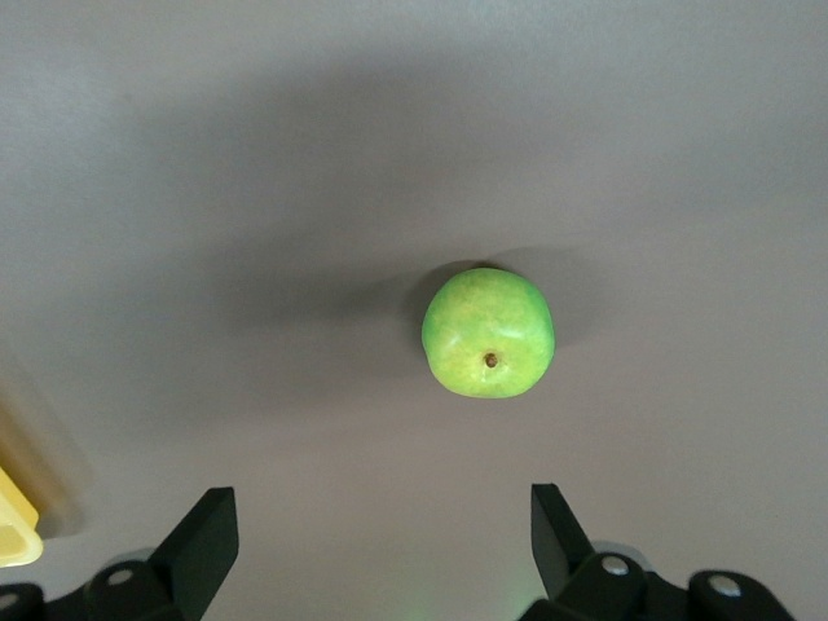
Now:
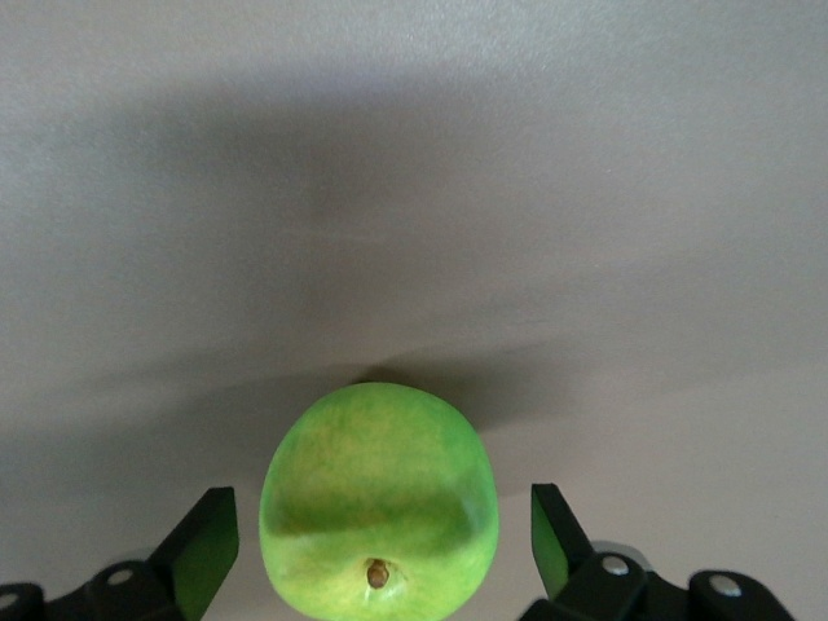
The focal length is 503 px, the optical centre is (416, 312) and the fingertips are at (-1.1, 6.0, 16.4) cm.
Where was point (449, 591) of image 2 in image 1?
[529, 369]
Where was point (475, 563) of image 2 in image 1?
[543, 352]
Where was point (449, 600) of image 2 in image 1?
[530, 375]
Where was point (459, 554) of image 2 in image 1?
[535, 346]
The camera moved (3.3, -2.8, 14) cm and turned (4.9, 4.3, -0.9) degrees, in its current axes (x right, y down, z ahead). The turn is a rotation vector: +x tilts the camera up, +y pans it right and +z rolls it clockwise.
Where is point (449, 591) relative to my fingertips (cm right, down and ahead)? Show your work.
Same point in image 1: (529, 369)
Lens distortion: small
Without the rotation = (529, 369) rotated by (-4.9, -4.3, 0.9) degrees = (490, 413)
Parallax in y = 413 - 591 = -178 px
Pixels from centre = 413 - 312 = 101 px
Depth = (focal length * move down - pixels from centre * move ahead) / parallax = (503 * (-2.8) - 101 * 14) / (-178) = (-1408.4 - 1414) / (-178) = -2822.4 / (-178) = 15.9 cm
Right of the camera = (x - centre x) * depth / focal length = (449 - 416) * 15.9 / 503 = 1.0 cm
Down from the camera = (y - centre y) * depth / focal length = (591 - 312) * 15.9 / 503 = 8.8 cm
Offset = (right, down, depth) - fingertips = (1.0, 8.8, 15.9) - (-1.1, 6.0, 16.4) = (2.1, 2.8, -0.5) cm
If I closed now, would that point be between the fingertips? no
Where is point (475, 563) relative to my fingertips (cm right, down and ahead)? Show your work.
Same point in image 1: (543, 352)
Lens distortion: small
Without the rotation = (543, 352) rotated by (-4.9, -4.3, 0.9) degrees = (504, 396)
Parallax in y = 396 - 563 = -167 px
Pixels from centre = 396 - 312 = 84 px
Depth = (focal length * move down - pixels from centre * move ahead) / parallax = (503 * (-2.8) - 84 * 14) / (-167) = (-1408.4 - 1176) / (-167) = -2584.4 / (-167) = 15.5 cm
Right of the camera = (x - centre x) * depth / focal length = (475 - 416) * 15.5 / 503 = 1.8 cm
Down from the camera = (y - centre y) * depth / focal length = (563 - 312) * 15.5 / 503 = 7.7 cm
Offset = (right, down, depth) - fingertips = (1.8, 7.7, 15.5) - (-1.1, 6.0, 16.4) = (2.9, 1.7, -0.9) cm
If I closed now, would that point be between the fingertips? maybe
